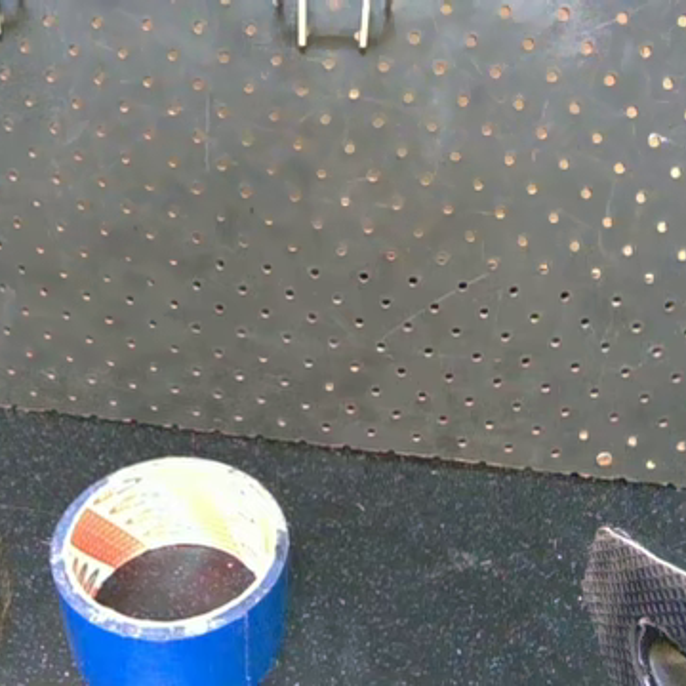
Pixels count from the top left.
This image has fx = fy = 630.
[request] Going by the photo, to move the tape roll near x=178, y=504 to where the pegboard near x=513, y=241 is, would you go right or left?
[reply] right
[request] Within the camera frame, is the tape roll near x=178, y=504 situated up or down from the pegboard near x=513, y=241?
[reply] down
